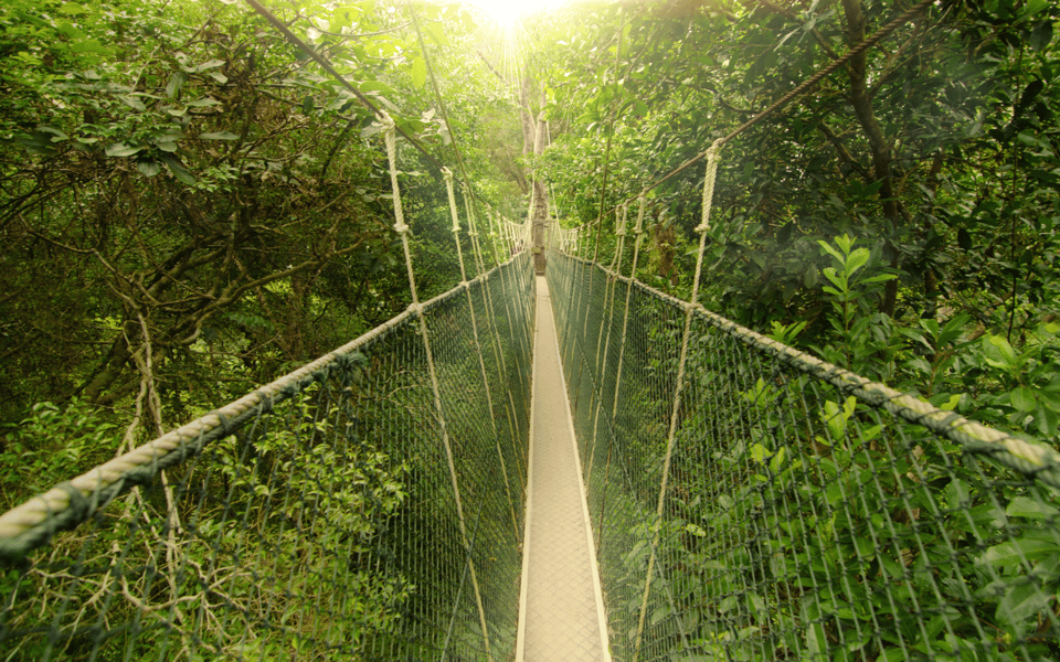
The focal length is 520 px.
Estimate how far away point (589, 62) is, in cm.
335.9
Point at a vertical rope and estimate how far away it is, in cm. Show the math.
Position in the image: (478, 343)
Edge pixels: (445, 168), (518, 535)
Apparent size = sqrt((518 - 445)^2 + (535 - 168)^2) = 374 px
Actual size: about 234.6 cm
Depth = focal length * actual size / apparent size = 520 * 234.6 / 374 = 326.2 cm
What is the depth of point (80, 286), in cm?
383.9
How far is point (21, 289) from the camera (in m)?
3.615
